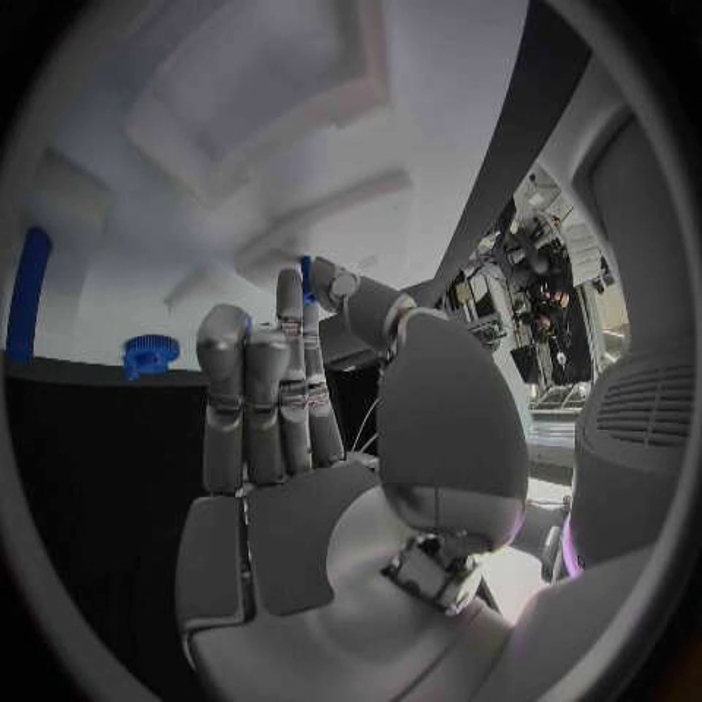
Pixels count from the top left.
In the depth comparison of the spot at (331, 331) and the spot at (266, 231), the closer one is the spot at (266, 231).
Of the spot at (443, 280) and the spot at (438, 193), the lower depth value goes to the spot at (438, 193).
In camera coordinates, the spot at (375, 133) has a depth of 62mm.
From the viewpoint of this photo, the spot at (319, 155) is 66mm away.
